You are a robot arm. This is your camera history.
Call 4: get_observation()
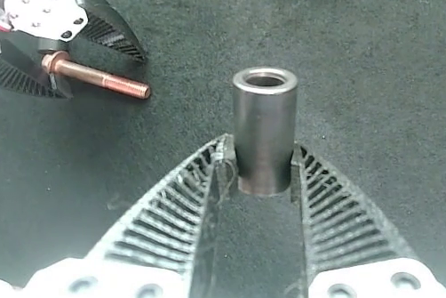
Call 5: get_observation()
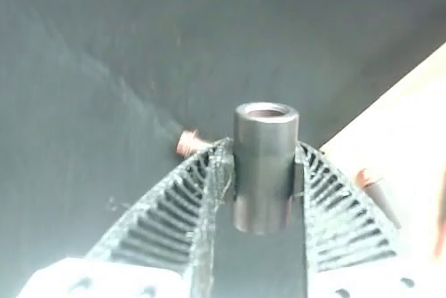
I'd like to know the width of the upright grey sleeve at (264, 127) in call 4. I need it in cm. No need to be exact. 2
